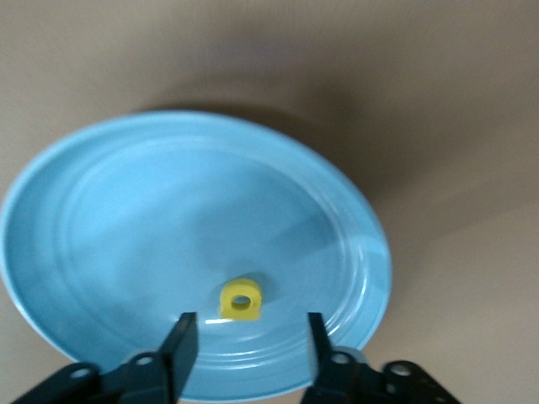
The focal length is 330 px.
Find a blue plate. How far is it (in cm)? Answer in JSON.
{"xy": [169, 218], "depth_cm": 16.8}
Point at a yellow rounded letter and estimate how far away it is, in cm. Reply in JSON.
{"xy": [240, 300], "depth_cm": 19.2}
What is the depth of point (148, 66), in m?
0.139
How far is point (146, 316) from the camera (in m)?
0.200
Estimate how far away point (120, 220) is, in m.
0.168
